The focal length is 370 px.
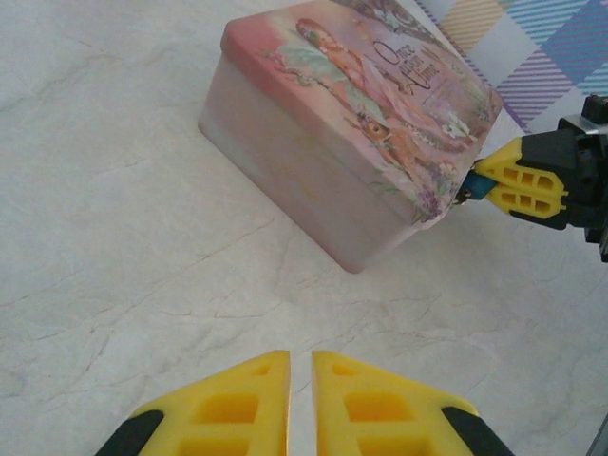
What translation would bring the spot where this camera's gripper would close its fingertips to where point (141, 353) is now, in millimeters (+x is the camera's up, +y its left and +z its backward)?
(-29, 82, -99)

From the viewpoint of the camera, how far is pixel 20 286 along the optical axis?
18.3 centimetres

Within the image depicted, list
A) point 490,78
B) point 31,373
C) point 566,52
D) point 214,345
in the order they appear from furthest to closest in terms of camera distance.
1. point 490,78
2. point 566,52
3. point 214,345
4. point 31,373

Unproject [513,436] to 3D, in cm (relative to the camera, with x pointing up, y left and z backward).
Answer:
(-15.3, -15.9, -27.2)

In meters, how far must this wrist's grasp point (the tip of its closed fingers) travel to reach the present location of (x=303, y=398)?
0.141

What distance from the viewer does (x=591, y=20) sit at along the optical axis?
556mm

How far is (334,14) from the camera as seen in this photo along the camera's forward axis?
299 millimetres

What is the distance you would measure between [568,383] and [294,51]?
362mm

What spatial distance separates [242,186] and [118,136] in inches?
3.58

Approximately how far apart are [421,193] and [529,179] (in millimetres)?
102

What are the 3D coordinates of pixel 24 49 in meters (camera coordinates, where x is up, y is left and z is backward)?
(0.123, 0.189, -0.254)

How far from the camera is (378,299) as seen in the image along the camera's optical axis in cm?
28.1

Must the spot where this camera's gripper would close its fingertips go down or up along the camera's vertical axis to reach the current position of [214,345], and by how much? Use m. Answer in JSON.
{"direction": "down", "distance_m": 0.031}

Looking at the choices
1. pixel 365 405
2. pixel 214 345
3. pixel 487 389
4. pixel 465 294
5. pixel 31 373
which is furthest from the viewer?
pixel 465 294

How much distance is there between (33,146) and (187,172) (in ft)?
0.300

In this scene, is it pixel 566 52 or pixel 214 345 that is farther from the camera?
pixel 566 52

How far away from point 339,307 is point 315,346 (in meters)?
0.036

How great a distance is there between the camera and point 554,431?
0.293 meters

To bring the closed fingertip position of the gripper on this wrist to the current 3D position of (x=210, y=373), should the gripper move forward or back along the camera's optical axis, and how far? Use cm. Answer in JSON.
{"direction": "forward", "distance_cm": 10.9}

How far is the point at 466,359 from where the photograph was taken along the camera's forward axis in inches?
11.43

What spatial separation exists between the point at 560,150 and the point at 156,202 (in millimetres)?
278

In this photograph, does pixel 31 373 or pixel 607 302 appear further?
pixel 607 302

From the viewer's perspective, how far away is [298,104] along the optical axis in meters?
0.222

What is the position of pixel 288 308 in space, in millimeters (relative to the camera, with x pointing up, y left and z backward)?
(-52, 7, -244)

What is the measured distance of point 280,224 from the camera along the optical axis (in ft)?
0.908

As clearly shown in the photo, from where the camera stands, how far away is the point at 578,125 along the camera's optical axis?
0.995 feet

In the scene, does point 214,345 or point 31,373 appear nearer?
point 31,373
